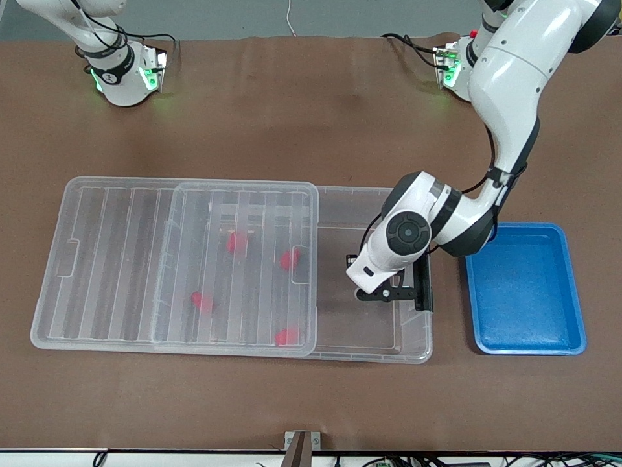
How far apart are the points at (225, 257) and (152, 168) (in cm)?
47.1
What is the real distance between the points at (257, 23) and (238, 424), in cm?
227.1
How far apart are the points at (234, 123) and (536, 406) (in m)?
1.10
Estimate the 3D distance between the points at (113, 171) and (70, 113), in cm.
25.9
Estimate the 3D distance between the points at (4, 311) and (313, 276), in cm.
82.5
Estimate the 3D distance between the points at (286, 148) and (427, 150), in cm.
41.4
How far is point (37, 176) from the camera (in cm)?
122.6
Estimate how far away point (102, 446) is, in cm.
96.9
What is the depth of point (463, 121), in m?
1.26
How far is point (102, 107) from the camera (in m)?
1.30
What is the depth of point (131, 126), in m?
1.28
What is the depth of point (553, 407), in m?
0.98
